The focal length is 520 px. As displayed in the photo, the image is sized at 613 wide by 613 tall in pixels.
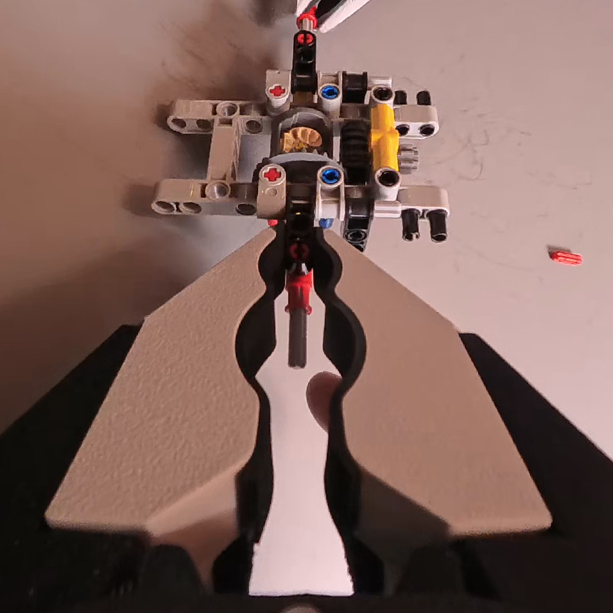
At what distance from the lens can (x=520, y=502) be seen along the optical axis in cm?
6.8

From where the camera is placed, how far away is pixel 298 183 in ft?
0.47

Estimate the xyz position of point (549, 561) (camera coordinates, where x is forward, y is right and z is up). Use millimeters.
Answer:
(62, 28, -29)

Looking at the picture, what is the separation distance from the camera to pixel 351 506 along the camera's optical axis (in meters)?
0.08

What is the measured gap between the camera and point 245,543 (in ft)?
0.52

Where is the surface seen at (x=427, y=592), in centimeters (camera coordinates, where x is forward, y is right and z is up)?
(5.8, 1.3, -3.1)

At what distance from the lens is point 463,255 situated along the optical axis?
0.700 feet

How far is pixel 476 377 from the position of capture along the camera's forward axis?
0.09 meters

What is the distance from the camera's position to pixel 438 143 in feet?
0.71

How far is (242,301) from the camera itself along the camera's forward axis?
10.2 centimetres

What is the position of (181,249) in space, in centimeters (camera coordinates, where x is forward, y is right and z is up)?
(16.5, -4.0, 1.9)

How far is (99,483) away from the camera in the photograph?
6.9 centimetres
